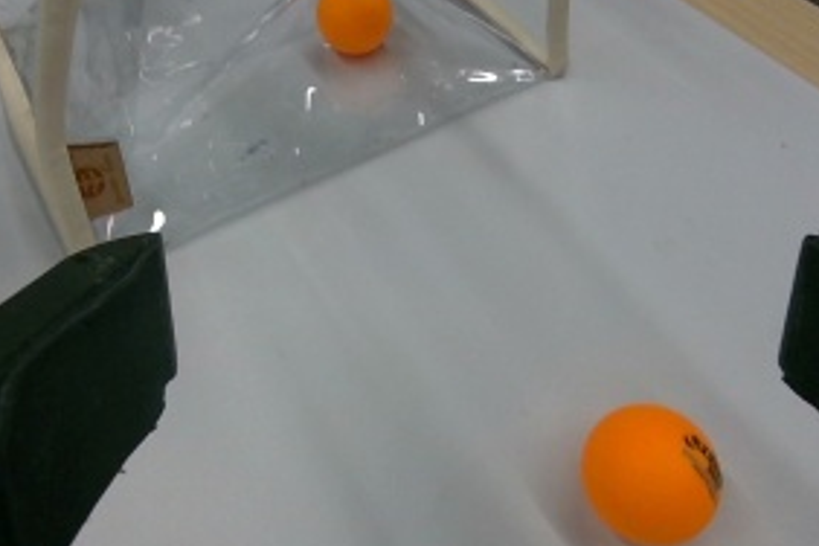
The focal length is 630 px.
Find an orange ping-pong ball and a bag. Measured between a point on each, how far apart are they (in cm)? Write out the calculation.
Orange ping-pong ball: pixel (652, 480), depth ~ 17.2 cm
Bag: pixel (245, 21), depth ~ 36.5 cm
Difference across the image ~ 24.8 cm
Depth difference = 36.5 - 17.2 = 19.3 cm
Total distance = sqrt(difference across the image**2 + depth difference**2) = sqrt(24.8**2 + 19.3**2) = 31.4 cm
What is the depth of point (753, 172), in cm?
29.0
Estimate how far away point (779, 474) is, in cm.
20.7
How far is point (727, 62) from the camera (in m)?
0.339
